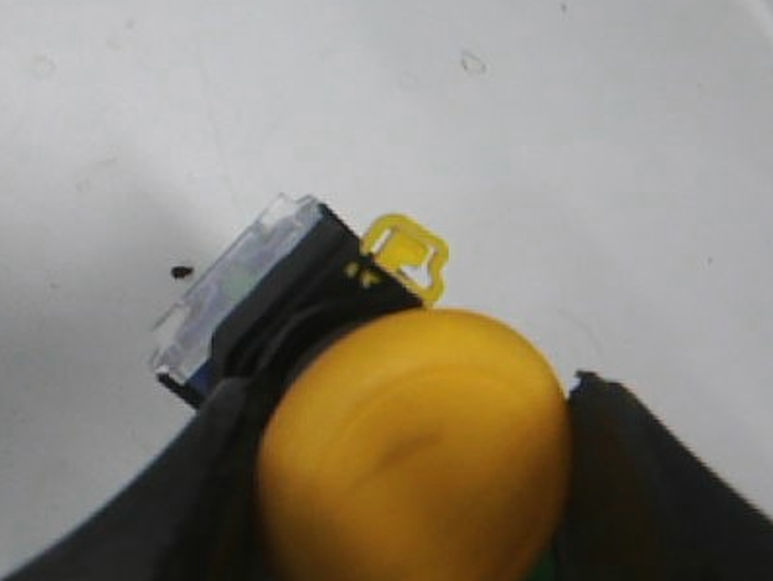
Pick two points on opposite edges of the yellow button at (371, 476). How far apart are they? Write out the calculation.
True size ~ 3.7 cm
Opposite edges: (259, 476), (568, 476)
Size in pixels = 568 - 259 = 309 px
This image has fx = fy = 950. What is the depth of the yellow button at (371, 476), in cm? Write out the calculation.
Depth = focal length * true size / size in pixels = 950 * 3.7 / 309 = 11.4 cm
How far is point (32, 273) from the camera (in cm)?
24.7
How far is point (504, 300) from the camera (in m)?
0.305
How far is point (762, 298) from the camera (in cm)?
35.1
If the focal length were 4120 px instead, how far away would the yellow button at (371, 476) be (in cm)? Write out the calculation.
Depth = focal length * true size / size in pixels = 4120 * 3.7 / 309 = 49.3 cm
